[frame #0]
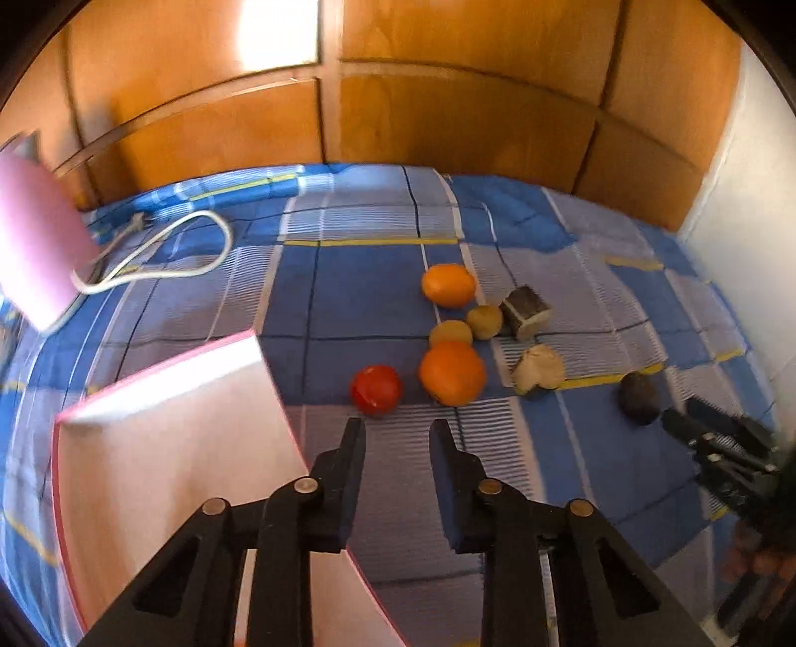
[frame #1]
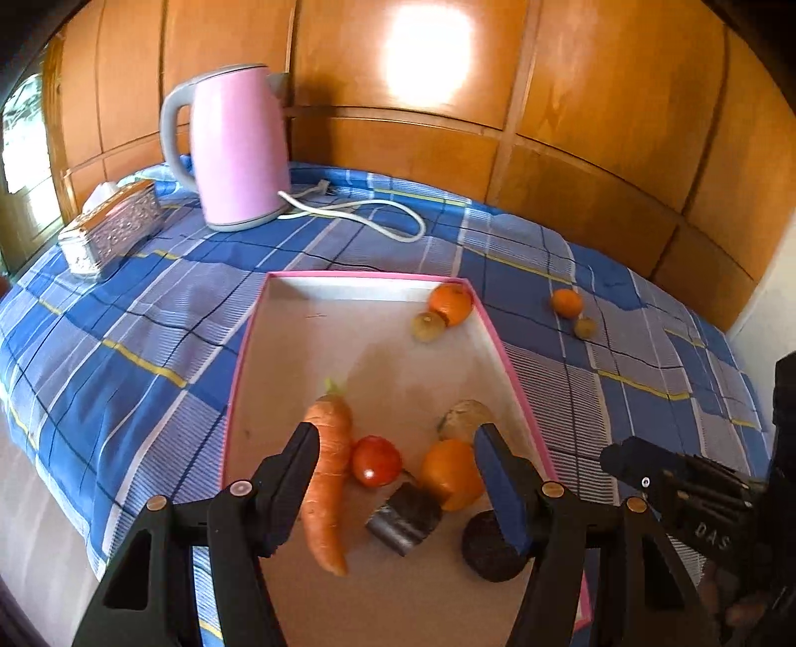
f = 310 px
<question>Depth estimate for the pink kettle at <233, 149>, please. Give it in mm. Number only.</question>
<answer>292</answer>
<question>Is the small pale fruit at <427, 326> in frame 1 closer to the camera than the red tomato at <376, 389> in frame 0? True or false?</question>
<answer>False.</answer>
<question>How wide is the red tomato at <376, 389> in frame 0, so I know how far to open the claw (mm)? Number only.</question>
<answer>30</answer>
